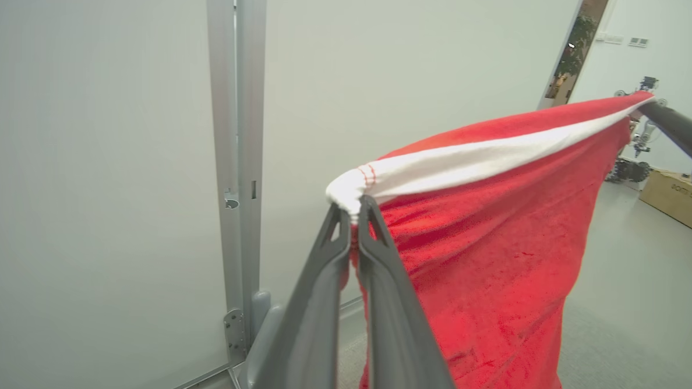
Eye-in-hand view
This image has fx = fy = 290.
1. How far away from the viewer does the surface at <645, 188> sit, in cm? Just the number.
193.9
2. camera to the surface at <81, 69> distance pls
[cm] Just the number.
24.7
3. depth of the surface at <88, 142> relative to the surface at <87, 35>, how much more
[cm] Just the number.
3.8
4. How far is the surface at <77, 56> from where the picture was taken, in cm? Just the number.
24.0
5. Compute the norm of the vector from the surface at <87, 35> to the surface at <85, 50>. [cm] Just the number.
1.3
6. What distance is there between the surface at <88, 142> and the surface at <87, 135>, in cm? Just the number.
0.7
